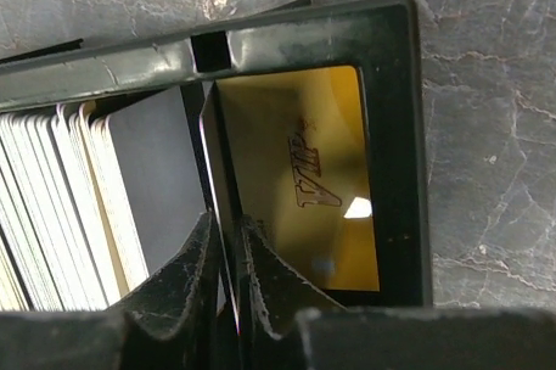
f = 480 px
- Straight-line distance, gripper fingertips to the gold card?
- Distance is 41 mm.
